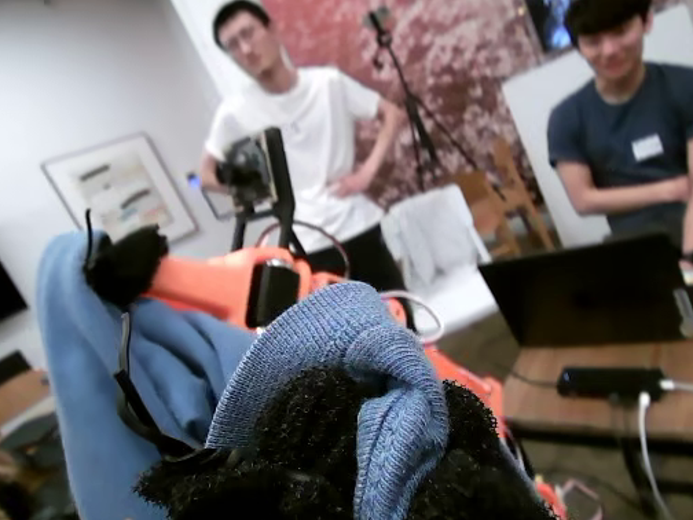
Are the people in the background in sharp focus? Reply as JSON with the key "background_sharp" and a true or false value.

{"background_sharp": false}

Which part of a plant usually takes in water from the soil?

The roots usually take in water from the soil.

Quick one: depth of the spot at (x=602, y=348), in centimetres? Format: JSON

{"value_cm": 80.3}

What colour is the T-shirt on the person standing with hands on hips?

The T-shirt is white.

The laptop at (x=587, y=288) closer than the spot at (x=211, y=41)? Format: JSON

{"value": true}

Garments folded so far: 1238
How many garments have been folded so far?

So far, 1238 garments have been folded.

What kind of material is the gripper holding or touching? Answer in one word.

Fabric

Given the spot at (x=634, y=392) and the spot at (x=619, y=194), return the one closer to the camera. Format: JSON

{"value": "spot at (x=634, y=392)"}

